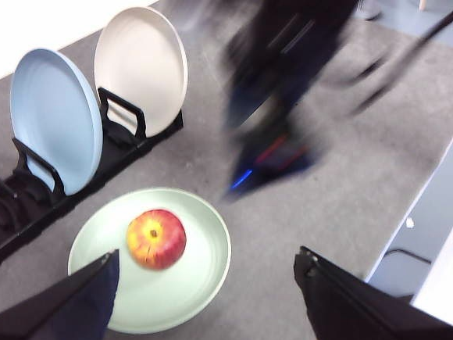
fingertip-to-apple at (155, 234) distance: 30 cm
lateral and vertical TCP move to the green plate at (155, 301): left: 6 cm, down: 20 cm
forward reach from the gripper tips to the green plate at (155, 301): 24 cm
